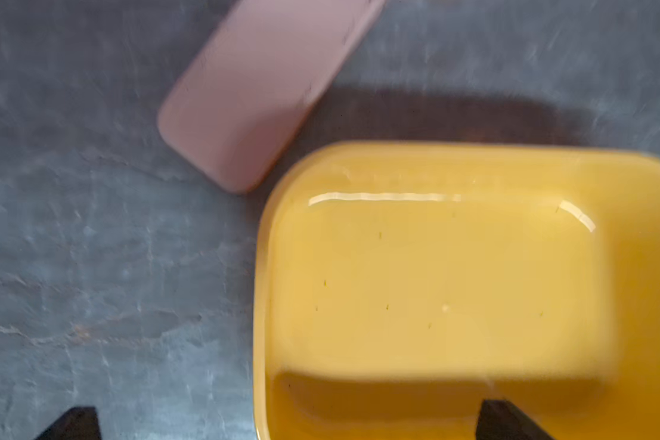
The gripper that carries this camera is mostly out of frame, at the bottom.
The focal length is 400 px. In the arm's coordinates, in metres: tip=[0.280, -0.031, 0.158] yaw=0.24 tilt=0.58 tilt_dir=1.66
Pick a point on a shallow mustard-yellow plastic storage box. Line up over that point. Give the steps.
Shallow mustard-yellow plastic storage box: pixel (467, 274)
Where the gripper would land: (267, 311)
Gap right in the image ≈ 0.126 m
Gap up in the image ≈ 0.020 m
Image right, in the arm's axes = (cos(yaw), sin(yaw)) = (cos(0.24), sin(0.24)) = (0.971, 0.238)
Image up, in the arm's axes = (-sin(yaw), cos(yaw)) = (-0.238, 0.971)
Move = gap right × image right + gap up × image up = 0.126 × (0.971, 0.238) + 0.020 × (-0.238, 0.971) = (0.118, 0.049) m
Goal = tip + move = (0.280, -0.031) + (0.118, 0.049) = (0.398, 0.018) m
Length of the move = √(0.118² + 0.049²) = 0.128 m
Lined up before the move (within 0.02 m)? 0.128 ≥ 0.02, so no
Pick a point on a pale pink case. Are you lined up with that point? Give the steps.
Pale pink case: pixel (244, 95)
Where the gripper would land: (267, 311)
Gap right in the image ≈ -0.014 m
Gap up in the image ≈ 0.116 m
Image right, in the arm's axes = (cos(yaw), sin(yaw)) = (cos(0.24), sin(0.24)) = (0.971, 0.238)
Image up, in the arm's axes = (-sin(yaw), cos(yaw)) = (-0.238, 0.971)
Move = gap right × image right + gap up × image up = -0.014 × (0.971, 0.238) + 0.116 × (-0.238, 0.971) = (-0.041, 0.109) m
Goal = tip + move = (0.280, -0.031) + (-0.041, 0.109) = (0.239, 0.078) m
Length of the move = √((-0.041)² + 0.109²) = 0.116 m
Lined up (within 0.02 m)? 0.116 ≥ 0.02, so no
